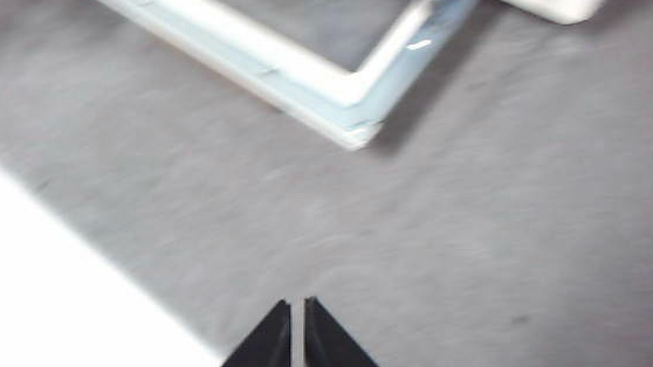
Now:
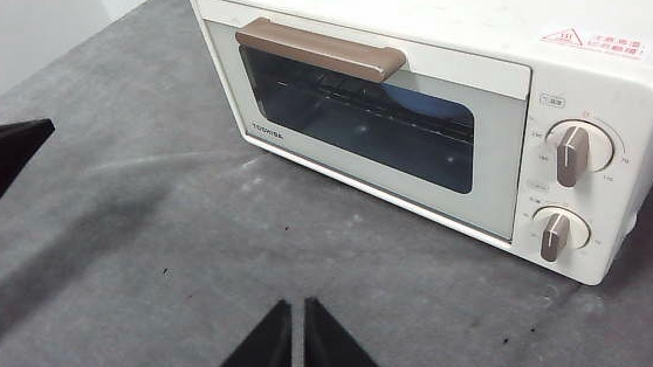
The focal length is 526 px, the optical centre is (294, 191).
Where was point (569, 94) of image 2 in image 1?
out of view
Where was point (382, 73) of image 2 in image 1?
out of view
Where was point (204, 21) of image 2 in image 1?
out of view
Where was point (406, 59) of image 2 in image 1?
out of view
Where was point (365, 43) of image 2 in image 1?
out of view
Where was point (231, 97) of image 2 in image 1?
out of view
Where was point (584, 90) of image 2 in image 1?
out of view
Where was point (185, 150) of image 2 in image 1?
out of view
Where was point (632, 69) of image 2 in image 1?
out of view
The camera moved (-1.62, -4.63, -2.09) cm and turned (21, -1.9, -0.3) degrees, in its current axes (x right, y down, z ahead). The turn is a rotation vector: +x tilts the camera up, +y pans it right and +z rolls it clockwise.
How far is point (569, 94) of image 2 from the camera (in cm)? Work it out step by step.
Match in image 1: out of view, so can't triangulate
Depth ≈ 28.5 cm
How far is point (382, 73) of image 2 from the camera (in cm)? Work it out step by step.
Match in image 1: out of view, so can't triangulate
Depth ≈ 32.8 cm
